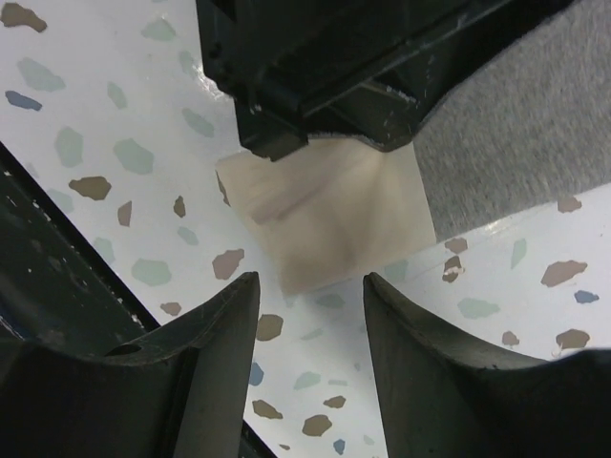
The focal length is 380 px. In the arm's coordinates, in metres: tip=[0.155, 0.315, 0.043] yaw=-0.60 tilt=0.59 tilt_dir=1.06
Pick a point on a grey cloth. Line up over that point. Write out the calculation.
Grey cloth: pixel (516, 140)
Where the gripper would land: (314, 252)
Offset right in the image ~ 0.083 m
Offset up in the image ~ 0.053 m
Image right, in the arm's axes = (cos(yaw), sin(yaw)) = (cos(-0.60), sin(-0.60)) = (0.825, -0.565)
Image up, in the arm's axes = (-sin(yaw), cos(yaw)) = (0.565, 0.825)
Move = offset right * image right + offset up * image up = 0.083 * (0.825, -0.565) + 0.053 * (0.565, 0.825) = (0.098, -0.003) m
Goal = tip + move = (0.155, 0.315) + (0.098, -0.003) = (0.253, 0.312) m
Distance to move = sqrt(0.098**2 + (-0.003)**2) = 0.098 m
Already lined up (within 0.02 m)? 0.098 >= 0.02, so no
